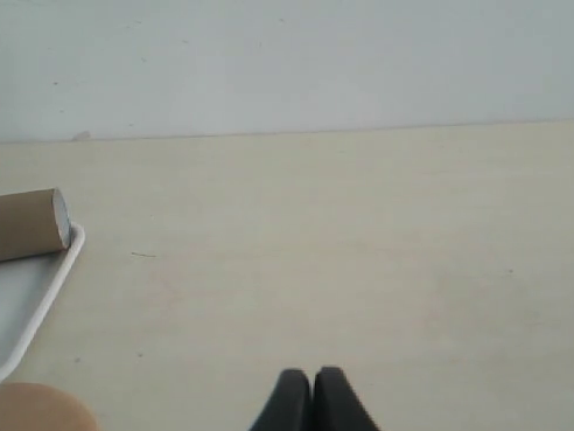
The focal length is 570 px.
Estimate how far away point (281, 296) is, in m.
0.415
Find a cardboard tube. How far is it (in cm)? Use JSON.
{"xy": [21, 224], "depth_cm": 43.7}
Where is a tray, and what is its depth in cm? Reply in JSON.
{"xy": [11, 292], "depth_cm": 42.6}
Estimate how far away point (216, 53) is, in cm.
60.1
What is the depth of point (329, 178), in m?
0.569
